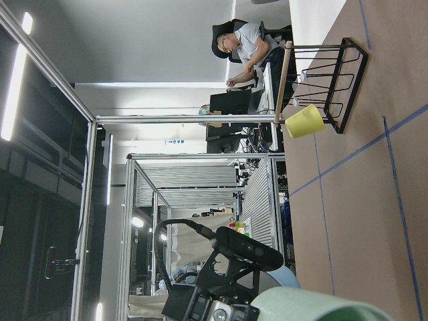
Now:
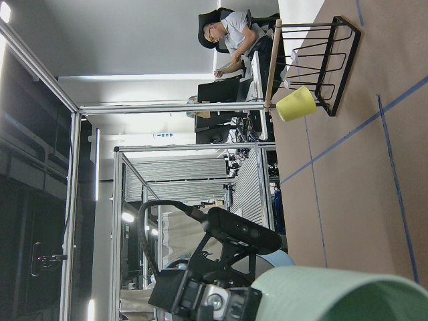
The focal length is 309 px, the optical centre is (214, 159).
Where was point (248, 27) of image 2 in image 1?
[261, 38]
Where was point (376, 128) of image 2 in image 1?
[381, 148]
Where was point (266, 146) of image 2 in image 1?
[276, 156]
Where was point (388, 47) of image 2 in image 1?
[394, 72]
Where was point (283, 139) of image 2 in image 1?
[292, 153]
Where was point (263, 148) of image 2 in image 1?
[273, 159]
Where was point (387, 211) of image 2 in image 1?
[391, 229]
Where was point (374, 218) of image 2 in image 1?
[378, 235]
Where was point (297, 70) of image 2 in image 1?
[306, 88]
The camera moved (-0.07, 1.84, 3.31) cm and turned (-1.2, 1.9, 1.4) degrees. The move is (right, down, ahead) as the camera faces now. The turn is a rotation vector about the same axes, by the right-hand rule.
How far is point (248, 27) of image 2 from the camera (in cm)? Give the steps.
Same point in image 1: (261, 38)
Lens distortion: small
Without the rotation = (261, 38) rotated by (1.2, -1.9, -1.4) degrees = (248, 30)
Parallax in y = 30 − 27 = 3 px, too small to triangulate
Depth ≈ 290.3 cm
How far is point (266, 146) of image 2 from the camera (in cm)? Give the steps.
Same point in image 1: (276, 156)
Lens distortion: small
Without the rotation = (276, 156) rotated by (1.2, -1.9, -1.4) degrees = (265, 148)
Parallax in y = 148 − 146 = 2 px, too small to triangulate
Depth ≈ 207.0 cm
